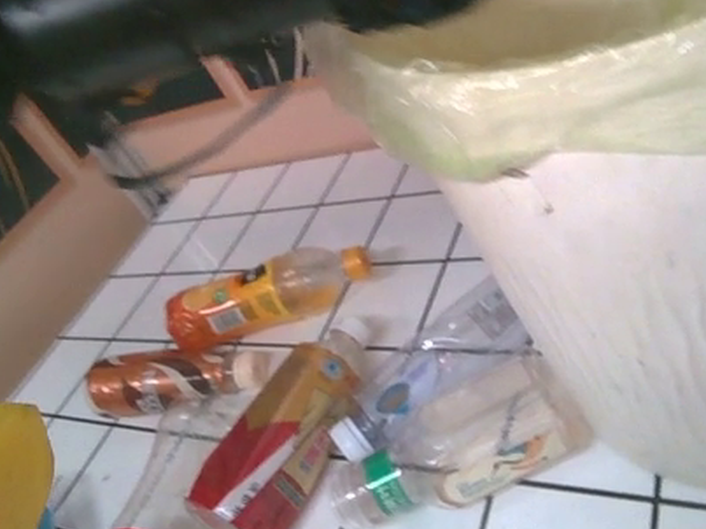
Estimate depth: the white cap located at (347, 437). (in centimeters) 47.6 cm.
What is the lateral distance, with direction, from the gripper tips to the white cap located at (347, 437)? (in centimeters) Left: 1.8 cm.
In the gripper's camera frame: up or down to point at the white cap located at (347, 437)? Down.
